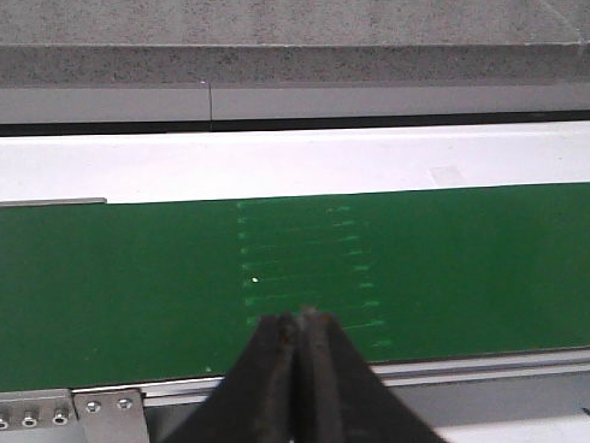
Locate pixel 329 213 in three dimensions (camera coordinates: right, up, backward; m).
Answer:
(0.024, 0.006, -0.416)

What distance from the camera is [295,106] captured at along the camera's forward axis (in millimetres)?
612

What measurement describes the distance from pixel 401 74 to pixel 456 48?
0.187ft

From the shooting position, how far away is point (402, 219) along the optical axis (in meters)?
0.415

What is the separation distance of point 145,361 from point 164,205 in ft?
0.435

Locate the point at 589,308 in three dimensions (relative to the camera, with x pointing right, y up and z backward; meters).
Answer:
(0.177, -0.052, -0.358)

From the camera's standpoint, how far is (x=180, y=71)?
22.03 inches

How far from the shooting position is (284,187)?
21.66 inches

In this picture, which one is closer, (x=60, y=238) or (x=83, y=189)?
(x=60, y=238)

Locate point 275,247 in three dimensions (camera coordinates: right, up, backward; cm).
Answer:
(-1.3, -1.7, -38.9)

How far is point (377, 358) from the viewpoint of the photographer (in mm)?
325

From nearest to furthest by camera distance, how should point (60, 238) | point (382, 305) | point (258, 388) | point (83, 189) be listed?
point (258, 388) → point (382, 305) → point (60, 238) → point (83, 189)

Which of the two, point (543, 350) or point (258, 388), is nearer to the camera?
point (258, 388)

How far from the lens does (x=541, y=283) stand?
14.70 inches

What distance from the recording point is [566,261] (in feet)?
1.276

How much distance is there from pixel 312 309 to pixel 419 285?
0.231ft

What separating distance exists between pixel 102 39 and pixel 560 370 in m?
0.457

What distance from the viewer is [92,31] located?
55.0 centimetres

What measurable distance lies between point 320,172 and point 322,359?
48.0cm

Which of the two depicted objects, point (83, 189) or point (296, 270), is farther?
point (83, 189)

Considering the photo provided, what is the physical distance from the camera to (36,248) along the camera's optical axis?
0.378 metres

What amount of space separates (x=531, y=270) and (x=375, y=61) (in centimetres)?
28.0

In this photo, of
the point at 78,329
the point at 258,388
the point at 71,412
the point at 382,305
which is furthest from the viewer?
the point at 382,305
